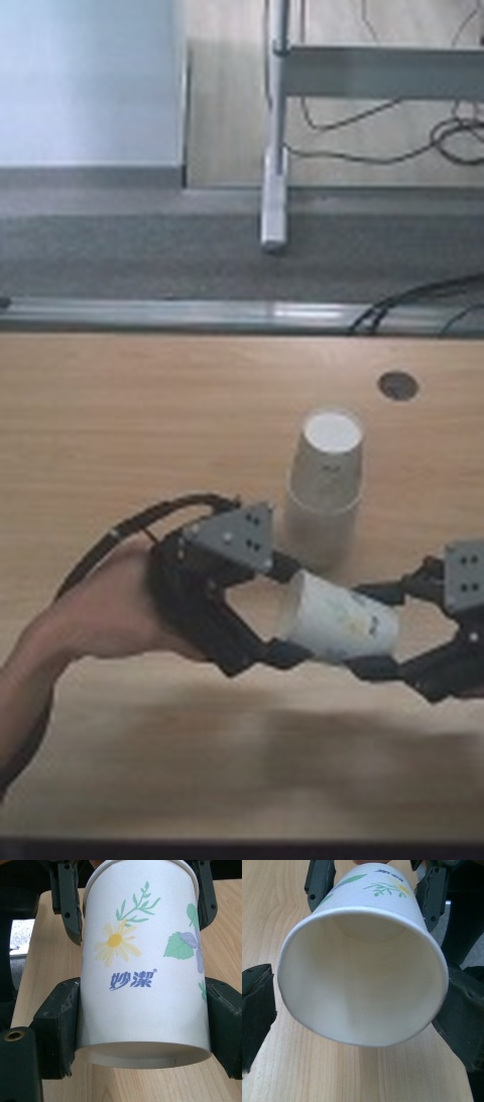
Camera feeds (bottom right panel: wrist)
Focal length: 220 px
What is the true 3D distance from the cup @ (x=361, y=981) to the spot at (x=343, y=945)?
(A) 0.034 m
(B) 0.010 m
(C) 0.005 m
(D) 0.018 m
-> (A)
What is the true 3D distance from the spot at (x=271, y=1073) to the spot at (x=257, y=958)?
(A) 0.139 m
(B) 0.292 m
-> (A)
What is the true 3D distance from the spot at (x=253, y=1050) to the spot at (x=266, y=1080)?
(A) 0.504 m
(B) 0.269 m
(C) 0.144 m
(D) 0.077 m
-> (C)
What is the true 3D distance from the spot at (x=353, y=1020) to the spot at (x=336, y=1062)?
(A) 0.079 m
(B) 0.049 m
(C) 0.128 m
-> (C)
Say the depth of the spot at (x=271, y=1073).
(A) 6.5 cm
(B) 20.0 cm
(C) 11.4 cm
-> (B)
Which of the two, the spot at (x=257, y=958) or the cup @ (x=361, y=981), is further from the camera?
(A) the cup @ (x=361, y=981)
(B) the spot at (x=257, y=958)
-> (B)
